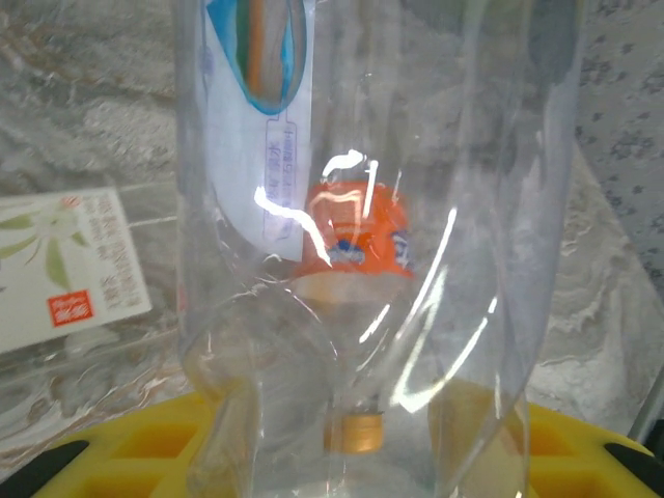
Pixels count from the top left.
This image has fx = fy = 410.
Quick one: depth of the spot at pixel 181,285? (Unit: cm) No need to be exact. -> The spot at pixel 181,285 sits about 22 cm away.
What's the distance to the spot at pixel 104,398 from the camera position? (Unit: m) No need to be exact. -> Around 0.18 m.
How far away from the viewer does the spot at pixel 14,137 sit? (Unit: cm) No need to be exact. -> Depth: 20 cm.
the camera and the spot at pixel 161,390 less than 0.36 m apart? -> yes
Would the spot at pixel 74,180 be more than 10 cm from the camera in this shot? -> yes
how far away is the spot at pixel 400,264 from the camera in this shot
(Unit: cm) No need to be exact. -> Roughly 22 cm from the viewpoint.
